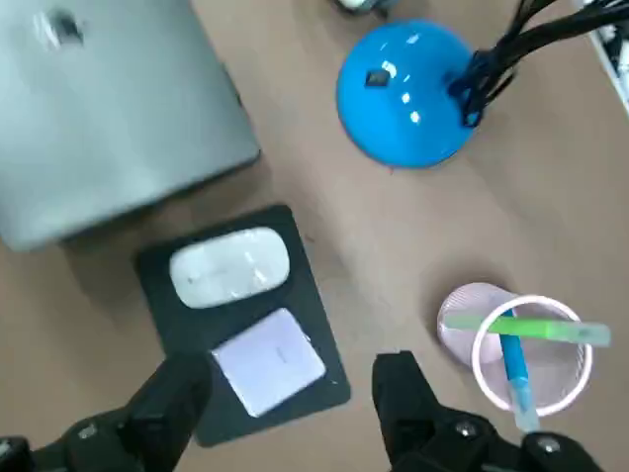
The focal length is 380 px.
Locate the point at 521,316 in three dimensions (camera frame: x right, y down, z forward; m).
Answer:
(0.179, 0.069, 0.326)

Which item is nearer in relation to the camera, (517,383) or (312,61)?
(517,383)

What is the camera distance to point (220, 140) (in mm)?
336

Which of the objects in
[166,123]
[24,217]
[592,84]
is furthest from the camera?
[592,84]

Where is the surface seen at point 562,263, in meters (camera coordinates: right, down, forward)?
(0.245, 0.027, 0.373)

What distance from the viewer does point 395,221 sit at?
37.3 centimetres

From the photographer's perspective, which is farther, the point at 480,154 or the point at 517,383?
the point at 480,154

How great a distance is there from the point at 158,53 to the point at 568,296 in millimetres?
442

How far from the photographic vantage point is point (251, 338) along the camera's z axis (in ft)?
1.201

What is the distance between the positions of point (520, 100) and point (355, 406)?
13.42 inches

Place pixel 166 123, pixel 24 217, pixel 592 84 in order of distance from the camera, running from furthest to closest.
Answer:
pixel 592 84
pixel 166 123
pixel 24 217

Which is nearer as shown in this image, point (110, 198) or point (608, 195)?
point (110, 198)

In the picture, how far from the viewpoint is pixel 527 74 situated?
369 millimetres

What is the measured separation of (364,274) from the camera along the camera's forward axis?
0.374 meters

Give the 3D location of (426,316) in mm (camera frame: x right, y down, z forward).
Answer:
(111, 79, 374)

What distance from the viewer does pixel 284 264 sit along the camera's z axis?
35.5cm

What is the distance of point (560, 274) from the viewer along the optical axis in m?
0.373

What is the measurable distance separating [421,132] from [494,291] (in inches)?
6.40

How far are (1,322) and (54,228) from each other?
167mm

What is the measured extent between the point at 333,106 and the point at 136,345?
0.303 meters

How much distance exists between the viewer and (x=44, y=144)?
294mm

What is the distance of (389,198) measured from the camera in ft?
1.223

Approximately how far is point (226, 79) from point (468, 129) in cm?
22.5
